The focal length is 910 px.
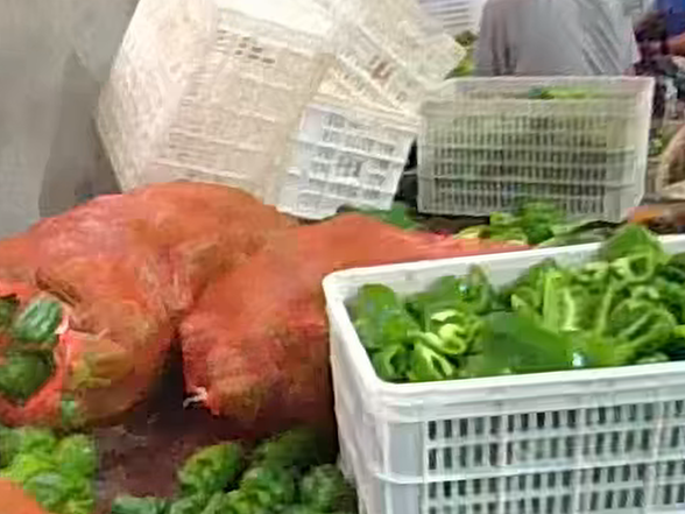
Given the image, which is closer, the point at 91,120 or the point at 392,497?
the point at 392,497

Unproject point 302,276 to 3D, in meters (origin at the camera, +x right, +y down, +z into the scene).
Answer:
(-0.061, 0.030, 1.363)

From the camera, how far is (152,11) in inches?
71.26

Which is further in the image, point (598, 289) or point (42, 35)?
point (42, 35)

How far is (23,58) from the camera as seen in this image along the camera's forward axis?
67.27 inches

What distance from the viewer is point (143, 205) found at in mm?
1534

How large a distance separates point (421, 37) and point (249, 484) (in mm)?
1116

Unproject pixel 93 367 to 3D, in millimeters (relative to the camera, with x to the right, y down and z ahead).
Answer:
(-350, 156, 1253)

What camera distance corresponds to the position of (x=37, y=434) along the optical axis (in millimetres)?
1281

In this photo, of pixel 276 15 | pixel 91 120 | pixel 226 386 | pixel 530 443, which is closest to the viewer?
pixel 530 443

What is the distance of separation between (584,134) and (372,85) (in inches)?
18.54

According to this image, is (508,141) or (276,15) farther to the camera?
(508,141)

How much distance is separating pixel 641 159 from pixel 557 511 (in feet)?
4.056

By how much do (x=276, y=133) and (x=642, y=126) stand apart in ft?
2.561

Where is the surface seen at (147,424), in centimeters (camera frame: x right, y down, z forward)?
(-28.3, 24.3, 129.3)

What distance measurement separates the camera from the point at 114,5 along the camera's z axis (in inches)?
84.58

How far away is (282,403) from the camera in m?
1.206

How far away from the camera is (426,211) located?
6.818ft

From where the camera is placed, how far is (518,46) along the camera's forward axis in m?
2.341

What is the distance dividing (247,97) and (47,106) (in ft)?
1.363

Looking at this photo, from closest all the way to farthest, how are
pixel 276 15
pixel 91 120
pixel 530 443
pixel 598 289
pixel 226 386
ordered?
1. pixel 530 443
2. pixel 598 289
3. pixel 226 386
4. pixel 276 15
5. pixel 91 120

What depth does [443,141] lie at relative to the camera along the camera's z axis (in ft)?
6.756

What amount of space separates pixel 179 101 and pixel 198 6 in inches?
7.49
